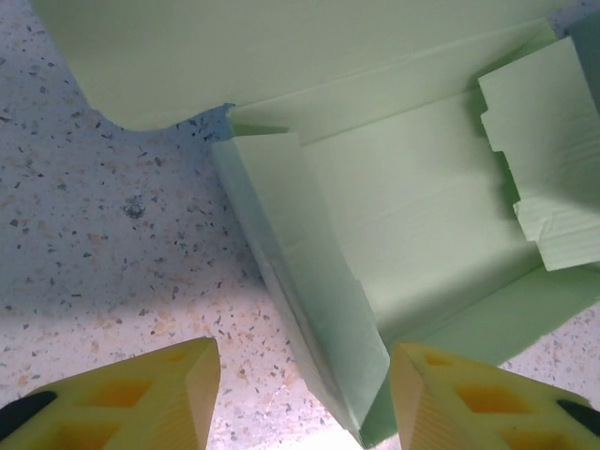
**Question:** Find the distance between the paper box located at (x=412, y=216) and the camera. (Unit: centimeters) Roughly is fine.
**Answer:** The paper box located at (x=412, y=216) lies at roughly 17 centimeters from the camera.

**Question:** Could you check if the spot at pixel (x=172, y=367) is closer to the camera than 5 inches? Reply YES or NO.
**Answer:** YES

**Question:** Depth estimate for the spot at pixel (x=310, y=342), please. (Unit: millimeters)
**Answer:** In camera coordinates, the spot at pixel (x=310, y=342) has a depth of 111 millimeters.

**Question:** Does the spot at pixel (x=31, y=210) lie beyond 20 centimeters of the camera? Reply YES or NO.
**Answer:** NO

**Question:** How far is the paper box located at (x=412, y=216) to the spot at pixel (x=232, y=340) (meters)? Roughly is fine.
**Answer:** The actual distance between the paper box located at (x=412, y=216) and the spot at pixel (x=232, y=340) is close to 0.10 meters.

